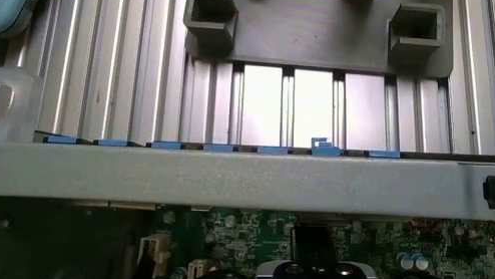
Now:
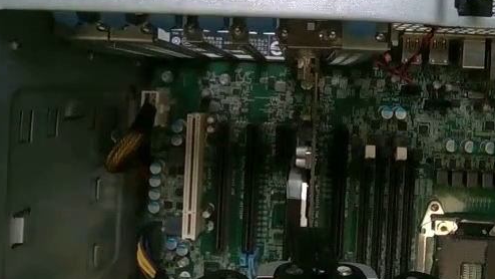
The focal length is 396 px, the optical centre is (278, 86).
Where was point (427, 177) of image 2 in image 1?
out of view
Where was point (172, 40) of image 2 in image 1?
hidden
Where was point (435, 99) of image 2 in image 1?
[458, 246]
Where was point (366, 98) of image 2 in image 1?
[382, 244]
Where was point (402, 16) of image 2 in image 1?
[426, 209]
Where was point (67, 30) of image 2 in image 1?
hidden
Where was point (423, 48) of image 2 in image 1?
hidden
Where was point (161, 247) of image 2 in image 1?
out of view
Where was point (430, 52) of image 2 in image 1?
hidden
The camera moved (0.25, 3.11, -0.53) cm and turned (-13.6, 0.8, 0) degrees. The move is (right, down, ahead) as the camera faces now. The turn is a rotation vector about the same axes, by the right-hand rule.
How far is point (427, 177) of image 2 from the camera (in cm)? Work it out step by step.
Match in image 1: out of view, so can't triangulate
Estimated depth ~ 27.5 cm
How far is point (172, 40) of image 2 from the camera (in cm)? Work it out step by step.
Match in image 1: hidden, so can't triangulate
Estimated depth ~ 18.5 cm
